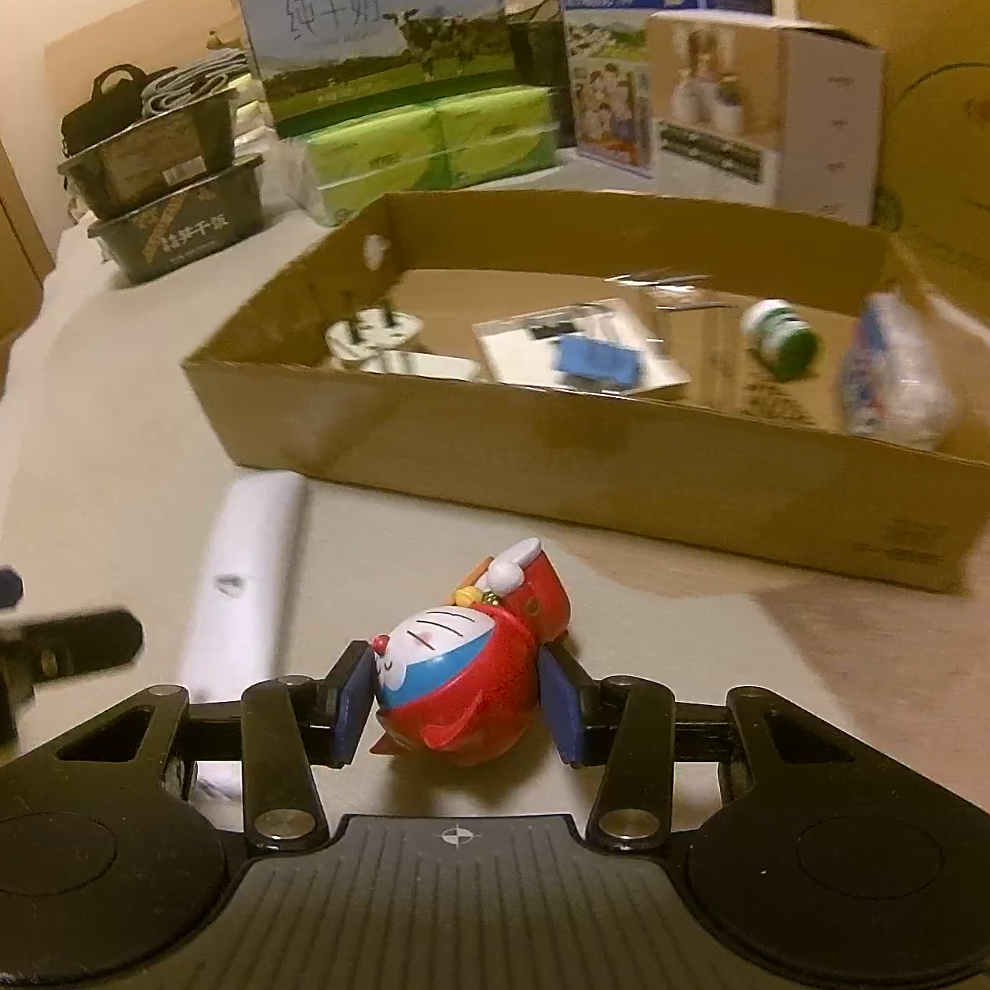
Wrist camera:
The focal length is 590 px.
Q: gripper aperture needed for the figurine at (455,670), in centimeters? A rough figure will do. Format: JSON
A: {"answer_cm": 4}
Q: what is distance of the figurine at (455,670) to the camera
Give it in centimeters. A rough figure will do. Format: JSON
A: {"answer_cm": 12}
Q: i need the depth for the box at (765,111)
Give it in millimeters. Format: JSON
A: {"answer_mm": 265}
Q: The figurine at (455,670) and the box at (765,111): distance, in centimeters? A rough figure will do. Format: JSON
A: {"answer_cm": 37}
